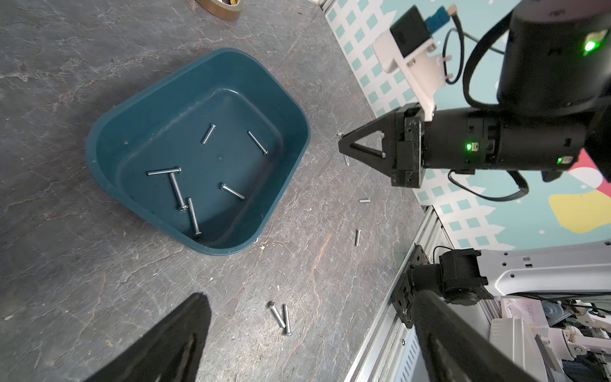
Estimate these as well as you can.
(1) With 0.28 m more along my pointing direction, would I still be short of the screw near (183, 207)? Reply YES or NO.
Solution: NO
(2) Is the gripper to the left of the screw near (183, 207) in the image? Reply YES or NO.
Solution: NO
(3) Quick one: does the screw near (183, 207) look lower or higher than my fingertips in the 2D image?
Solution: higher
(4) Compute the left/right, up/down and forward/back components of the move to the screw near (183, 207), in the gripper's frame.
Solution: left by 0.140 m; down by 0.041 m; forward by 0.141 m
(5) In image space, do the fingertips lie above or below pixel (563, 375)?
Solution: above
